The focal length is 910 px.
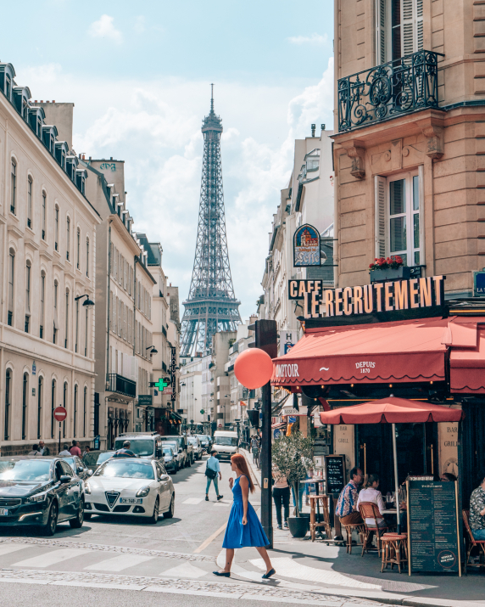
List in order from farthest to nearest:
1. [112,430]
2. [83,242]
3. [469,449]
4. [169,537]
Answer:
[112,430]
[83,242]
[169,537]
[469,449]

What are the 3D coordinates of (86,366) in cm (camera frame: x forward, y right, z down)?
(4540, -781, 315)

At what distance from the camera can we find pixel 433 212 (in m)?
15.8

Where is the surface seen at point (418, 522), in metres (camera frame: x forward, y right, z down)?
(12.53, 2.42, 3.01)

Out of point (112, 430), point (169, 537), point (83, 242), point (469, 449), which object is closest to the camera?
point (469, 449)

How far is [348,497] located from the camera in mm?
14653

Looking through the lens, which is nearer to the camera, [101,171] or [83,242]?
[83,242]

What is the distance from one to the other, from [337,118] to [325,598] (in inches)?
415

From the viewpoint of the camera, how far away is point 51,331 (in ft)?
123

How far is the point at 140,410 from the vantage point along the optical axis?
2792 inches

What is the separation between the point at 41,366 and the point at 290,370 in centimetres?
2282

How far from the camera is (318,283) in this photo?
1729 centimetres

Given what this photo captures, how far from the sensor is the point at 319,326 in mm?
16882

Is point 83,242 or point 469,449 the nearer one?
point 469,449

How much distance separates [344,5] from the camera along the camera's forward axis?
18.2 metres

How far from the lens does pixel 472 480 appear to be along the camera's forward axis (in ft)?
46.9

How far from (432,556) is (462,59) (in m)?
8.34

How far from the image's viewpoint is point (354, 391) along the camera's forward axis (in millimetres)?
16371

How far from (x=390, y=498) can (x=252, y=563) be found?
276cm

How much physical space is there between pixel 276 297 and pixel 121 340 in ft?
43.0

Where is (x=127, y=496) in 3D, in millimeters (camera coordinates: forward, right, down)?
(19483, -2469, 4136)

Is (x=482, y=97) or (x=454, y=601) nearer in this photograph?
(x=454, y=601)

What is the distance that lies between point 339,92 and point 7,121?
54.3ft
